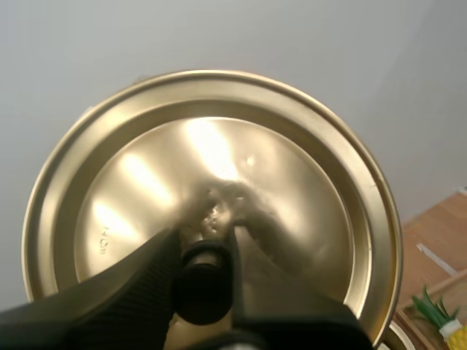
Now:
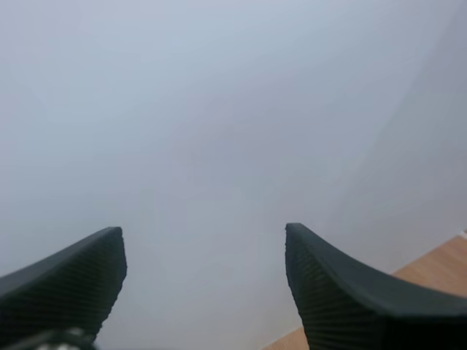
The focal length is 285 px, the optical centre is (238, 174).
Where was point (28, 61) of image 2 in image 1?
out of view
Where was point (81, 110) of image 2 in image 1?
[38, 54]
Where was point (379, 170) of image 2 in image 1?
[377, 121]
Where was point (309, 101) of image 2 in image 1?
[301, 42]
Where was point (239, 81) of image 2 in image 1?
[222, 17]
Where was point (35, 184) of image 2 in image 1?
out of view
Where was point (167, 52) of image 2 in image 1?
out of view
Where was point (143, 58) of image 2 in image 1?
out of view
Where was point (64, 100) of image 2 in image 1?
[15, 41]
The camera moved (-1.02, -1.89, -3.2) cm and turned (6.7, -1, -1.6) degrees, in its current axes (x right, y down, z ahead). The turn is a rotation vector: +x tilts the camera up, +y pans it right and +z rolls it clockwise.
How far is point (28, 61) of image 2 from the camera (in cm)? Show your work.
Match in image 1: out of view, so can't triangulate
Depth ~ 31.7 cm
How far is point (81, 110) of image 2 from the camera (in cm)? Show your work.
Match in image 1: (38, 54)
Lens distortion: small
With the camera's turn undone = (38, 54) rotated by (-6.7, 1, 1.6) degrees = (56, 88)
Parallax in x = 56 - 81 = -25 px
Pixels from centre = 56 - 238 = -182 px
Depth = (focal length * move right - pixels from centre * move ahead) / parallax = (285 * (-1.02) - (-182) * (-3.2)) / (-25) = (-290.7 - 582.4) / (-25) = -873.1 / (-25) = 34.9 cm
